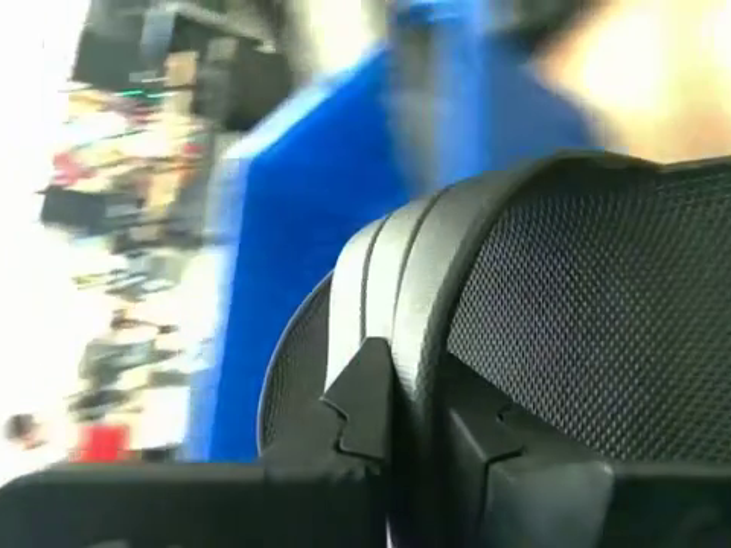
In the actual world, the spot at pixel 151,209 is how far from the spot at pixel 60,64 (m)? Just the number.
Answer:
1.0
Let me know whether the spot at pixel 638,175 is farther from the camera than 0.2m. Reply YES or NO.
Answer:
NO
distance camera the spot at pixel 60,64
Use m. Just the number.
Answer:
2.8
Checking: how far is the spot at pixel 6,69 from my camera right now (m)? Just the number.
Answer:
2.8
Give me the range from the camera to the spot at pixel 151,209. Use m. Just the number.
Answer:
2.9
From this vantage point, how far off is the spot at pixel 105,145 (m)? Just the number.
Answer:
2.8
